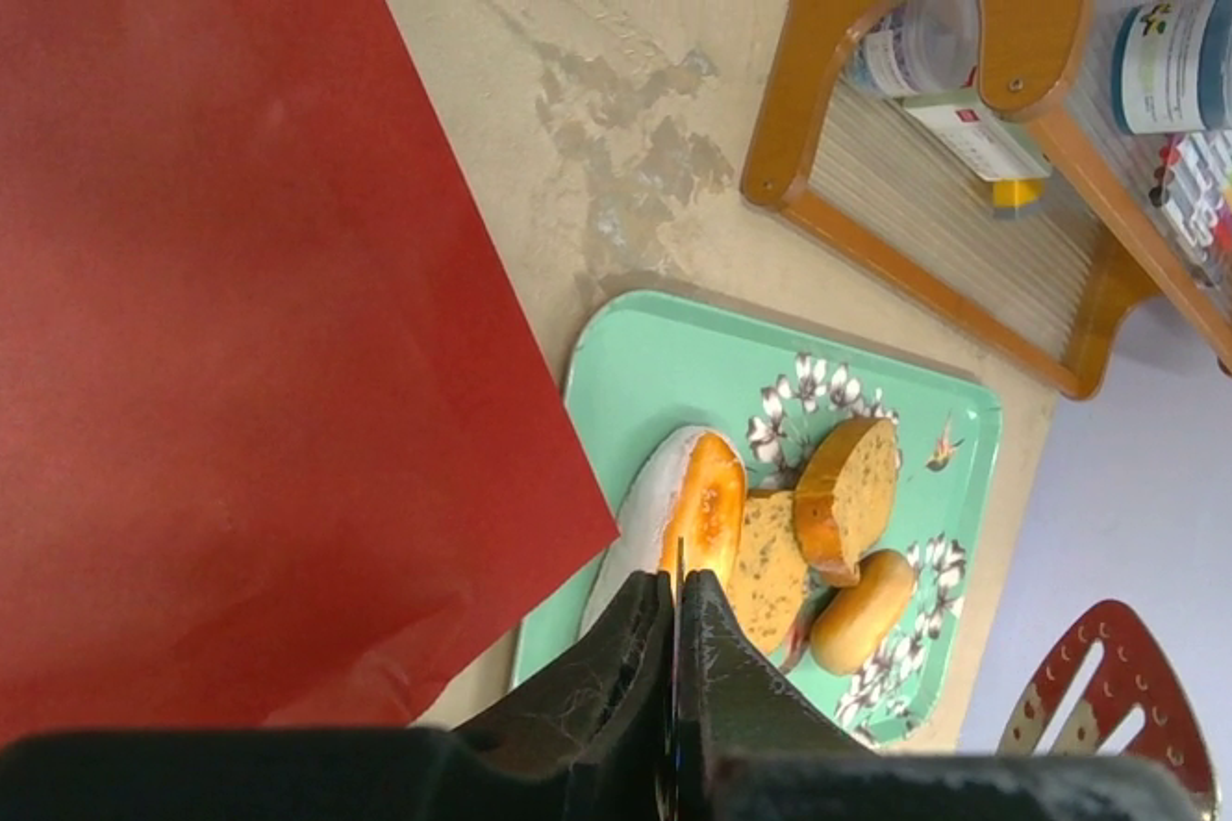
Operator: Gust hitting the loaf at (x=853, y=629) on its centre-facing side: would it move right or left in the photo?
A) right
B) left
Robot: A)
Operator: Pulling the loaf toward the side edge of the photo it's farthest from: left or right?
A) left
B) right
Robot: A)
